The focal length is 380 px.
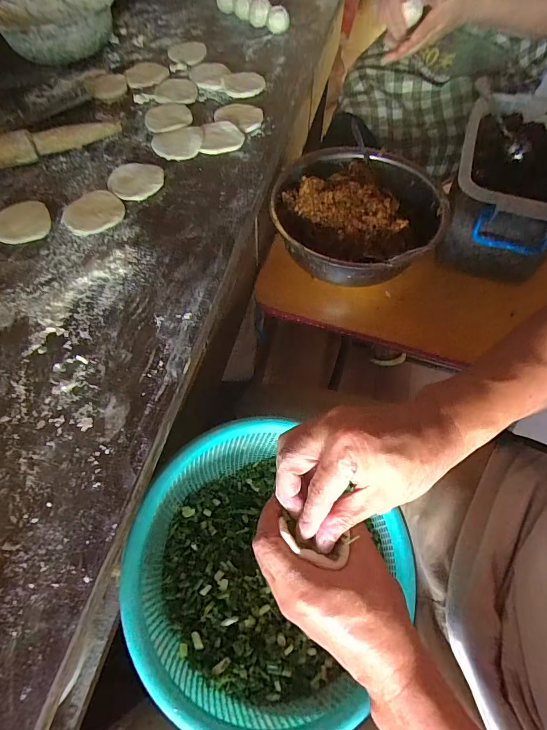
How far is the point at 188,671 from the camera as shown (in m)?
0.36

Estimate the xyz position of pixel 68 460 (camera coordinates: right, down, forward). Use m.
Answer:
(-0.174, 0.081, 0.322)

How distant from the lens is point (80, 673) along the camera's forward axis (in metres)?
0.39

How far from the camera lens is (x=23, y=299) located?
1.378 ft

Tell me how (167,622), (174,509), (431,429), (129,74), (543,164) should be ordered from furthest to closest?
(129,74) → (543,164) → (174,509) → (167,622) → (431,429)

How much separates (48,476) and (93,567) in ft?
0.28

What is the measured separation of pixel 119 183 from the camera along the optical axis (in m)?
0.52

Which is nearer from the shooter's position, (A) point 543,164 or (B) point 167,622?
(B) point 167,622

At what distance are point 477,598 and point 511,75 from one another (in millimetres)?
1009

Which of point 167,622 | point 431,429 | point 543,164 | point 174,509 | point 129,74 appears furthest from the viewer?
point 129,74

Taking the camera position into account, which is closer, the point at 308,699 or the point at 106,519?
the point at 106,519

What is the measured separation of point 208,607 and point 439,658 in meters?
0.23

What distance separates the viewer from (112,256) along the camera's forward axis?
17.74 inches

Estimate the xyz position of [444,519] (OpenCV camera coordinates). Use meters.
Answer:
(0.178, 0.161, 0.398)

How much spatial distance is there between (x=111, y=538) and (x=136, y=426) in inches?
3.62

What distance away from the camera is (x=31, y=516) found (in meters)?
0.30

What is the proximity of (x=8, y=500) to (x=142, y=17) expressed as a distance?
102.7 cm

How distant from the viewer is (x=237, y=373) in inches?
37.49

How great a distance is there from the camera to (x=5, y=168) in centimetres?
54.5

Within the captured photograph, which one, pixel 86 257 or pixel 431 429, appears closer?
pixel 431 429

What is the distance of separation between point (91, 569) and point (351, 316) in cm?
50.6

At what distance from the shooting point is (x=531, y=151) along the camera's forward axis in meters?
0.62

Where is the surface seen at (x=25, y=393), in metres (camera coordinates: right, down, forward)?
(-0.233, 0.027, 0.356)
